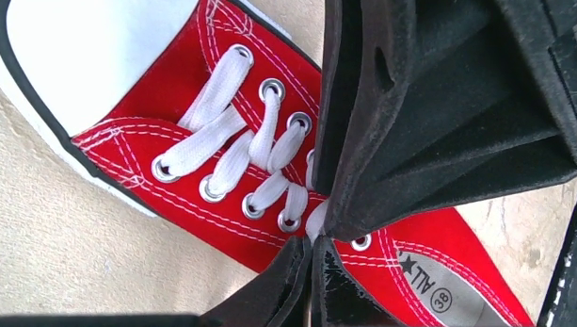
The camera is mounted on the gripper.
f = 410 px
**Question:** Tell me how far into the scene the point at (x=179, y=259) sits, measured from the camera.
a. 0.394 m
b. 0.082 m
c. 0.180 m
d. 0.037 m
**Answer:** c.

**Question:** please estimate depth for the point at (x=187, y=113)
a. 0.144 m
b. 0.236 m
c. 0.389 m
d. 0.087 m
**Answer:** a.

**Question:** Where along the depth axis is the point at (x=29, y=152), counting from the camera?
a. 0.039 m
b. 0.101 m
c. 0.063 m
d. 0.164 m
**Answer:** d.

